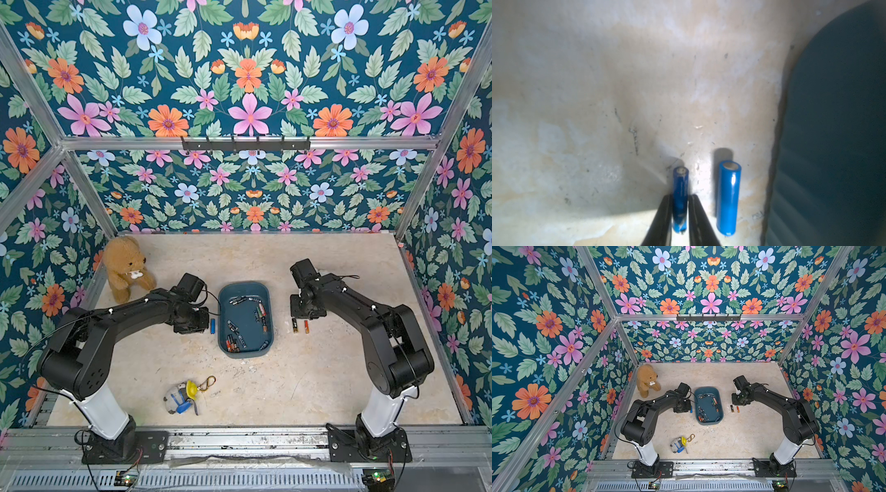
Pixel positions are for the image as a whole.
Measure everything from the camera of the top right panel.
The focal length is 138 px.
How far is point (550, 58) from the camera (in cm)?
6.7
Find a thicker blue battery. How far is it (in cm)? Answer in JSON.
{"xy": [727, 197], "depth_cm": 9.0}
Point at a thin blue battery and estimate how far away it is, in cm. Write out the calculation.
Pixel: (680, 185)
Opposite edges: (678, 233), (681, 166)
Apparent span = √((681 - 678)² + (233 - 166)²) = 67 px
True span ≈ 4.1 cm
Distance from the camera = focal length × true span / apparent span = 138 × 4.1 / 67 = 8.4 cm
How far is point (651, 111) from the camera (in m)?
0.081
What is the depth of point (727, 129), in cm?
9.2
